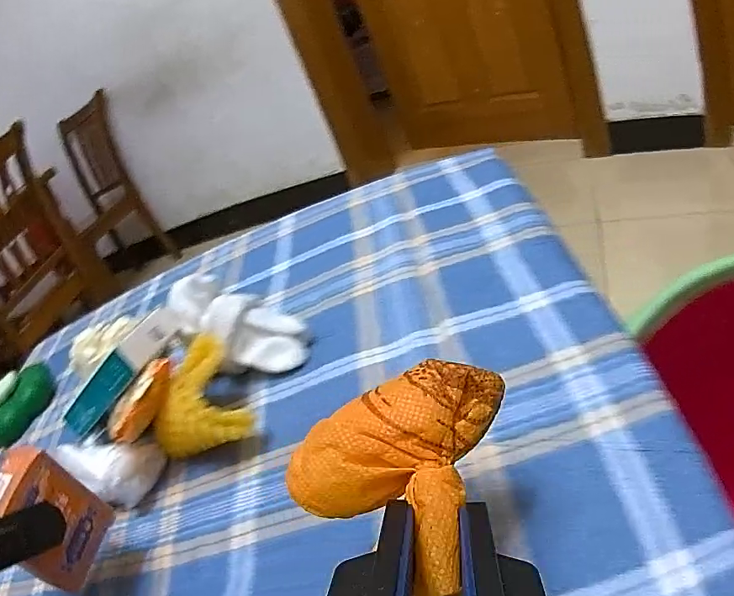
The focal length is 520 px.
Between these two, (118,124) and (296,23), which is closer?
(296,23)

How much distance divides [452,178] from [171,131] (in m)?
2.02

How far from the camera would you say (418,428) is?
0.12m

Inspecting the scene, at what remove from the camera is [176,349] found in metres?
0.28

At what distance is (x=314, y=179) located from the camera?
2090 millimetres

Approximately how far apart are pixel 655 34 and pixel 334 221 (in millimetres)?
1526

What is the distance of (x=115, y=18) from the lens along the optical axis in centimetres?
178.8

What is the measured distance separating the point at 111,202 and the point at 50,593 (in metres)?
2.48

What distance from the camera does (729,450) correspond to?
300mm

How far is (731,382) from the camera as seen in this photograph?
0.27 meters

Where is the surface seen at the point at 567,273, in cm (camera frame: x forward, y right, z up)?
(25.4, 10.2, 1.5)

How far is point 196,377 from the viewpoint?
0.24m

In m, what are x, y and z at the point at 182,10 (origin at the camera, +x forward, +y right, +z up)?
(1.729, -0.748, 1.144)

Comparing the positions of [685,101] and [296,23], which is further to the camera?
[296,23]

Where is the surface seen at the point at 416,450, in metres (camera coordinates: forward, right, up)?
(0.118, 0.011, -0.036)

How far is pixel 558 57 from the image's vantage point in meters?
1.67

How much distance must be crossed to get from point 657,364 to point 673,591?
167mm

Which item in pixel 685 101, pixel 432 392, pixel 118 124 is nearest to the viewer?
pixel 432 392

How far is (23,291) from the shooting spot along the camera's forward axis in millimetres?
1299

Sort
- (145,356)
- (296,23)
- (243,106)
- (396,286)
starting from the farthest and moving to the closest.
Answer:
(243,106) → (296,23) → (396,286) → (145,356)

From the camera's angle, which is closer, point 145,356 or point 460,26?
point 145,356

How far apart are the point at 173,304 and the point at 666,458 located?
0.26 meters

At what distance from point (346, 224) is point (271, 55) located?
1.66m
